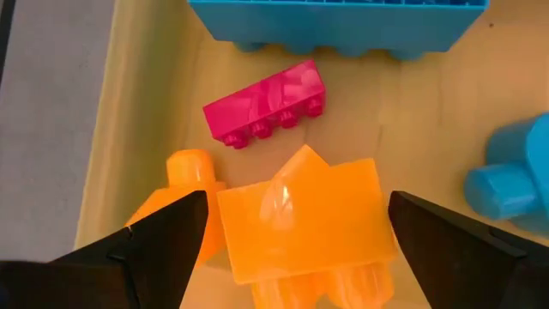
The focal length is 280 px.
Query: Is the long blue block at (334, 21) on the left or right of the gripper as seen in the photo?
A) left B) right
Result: B
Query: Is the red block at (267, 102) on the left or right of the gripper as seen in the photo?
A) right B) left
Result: B
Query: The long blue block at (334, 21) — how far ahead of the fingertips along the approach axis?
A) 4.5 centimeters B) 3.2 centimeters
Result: A
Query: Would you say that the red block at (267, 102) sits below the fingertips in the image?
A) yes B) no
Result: B
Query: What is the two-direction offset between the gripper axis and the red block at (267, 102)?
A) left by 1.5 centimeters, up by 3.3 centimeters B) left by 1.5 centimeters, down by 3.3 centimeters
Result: A
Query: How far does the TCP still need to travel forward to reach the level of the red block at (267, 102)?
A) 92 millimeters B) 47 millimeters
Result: B
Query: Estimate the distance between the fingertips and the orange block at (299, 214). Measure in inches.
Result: 0.2 inches.
